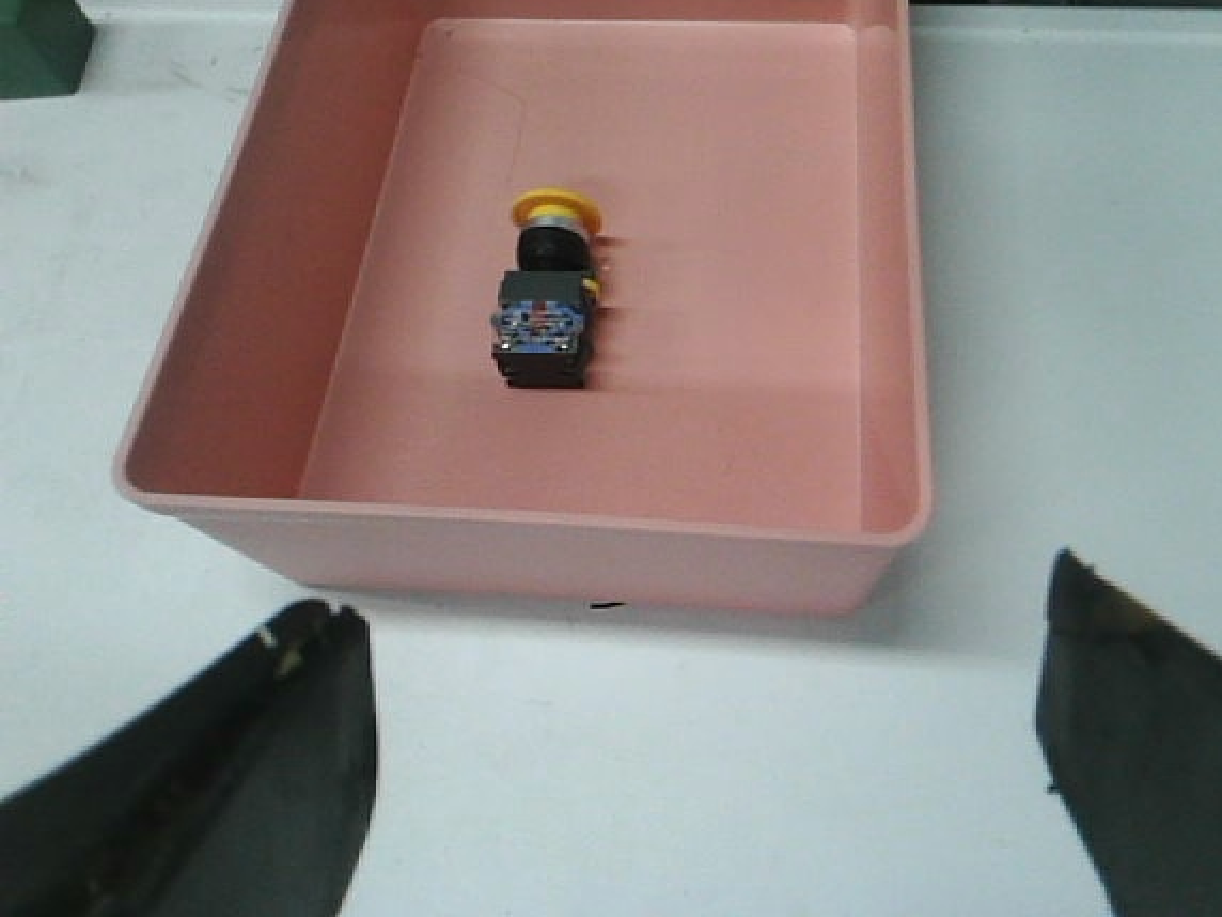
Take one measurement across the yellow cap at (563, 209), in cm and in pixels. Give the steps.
Real span ≈ 3.5 cm
Edge pixels: (514, 205), (599, 213)
Span in the image = √((599 - 514)² + (213 - 205)²) = 85 px
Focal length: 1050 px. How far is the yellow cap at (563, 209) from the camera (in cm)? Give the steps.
Distance = focal length × real span / span in the image = 1050 × 3.5 / 85 = 43.2 cm
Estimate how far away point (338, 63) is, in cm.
44.4
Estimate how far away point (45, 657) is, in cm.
38.9
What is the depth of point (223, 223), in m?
0.359
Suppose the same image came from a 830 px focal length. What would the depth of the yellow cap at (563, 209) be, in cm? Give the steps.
Distance = focal length × real span / span in the image = 830 × 3.5 / 85 = 34.2 cm
